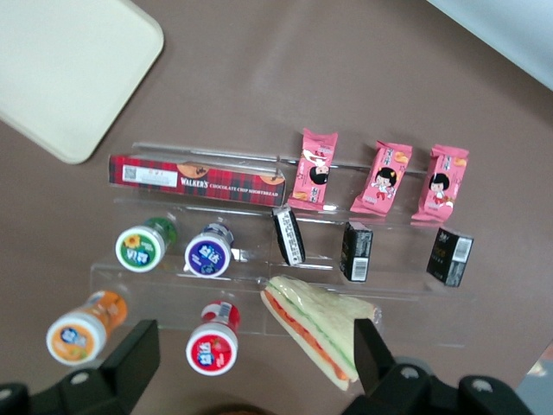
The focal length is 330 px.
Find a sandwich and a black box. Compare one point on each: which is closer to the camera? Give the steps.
Sandwich: at (317, 316), depth ≈ 37.7 cm
Black box: at (452, 246), depth ≈ 45.3 cm
Compare the depths: 37.7 < 45.3
Closer to the camera: sandwich
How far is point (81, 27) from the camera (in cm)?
51.4
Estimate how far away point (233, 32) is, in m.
0.528
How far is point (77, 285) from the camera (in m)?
0.577
